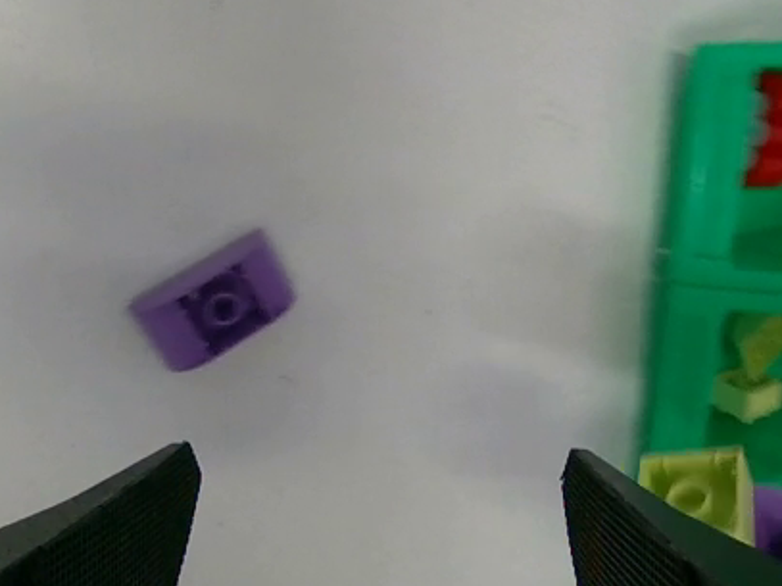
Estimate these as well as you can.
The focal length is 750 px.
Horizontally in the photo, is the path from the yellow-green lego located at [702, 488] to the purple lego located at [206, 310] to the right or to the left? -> left
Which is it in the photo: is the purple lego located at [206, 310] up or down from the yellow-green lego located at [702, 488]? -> up
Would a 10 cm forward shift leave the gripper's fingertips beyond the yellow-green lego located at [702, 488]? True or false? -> true
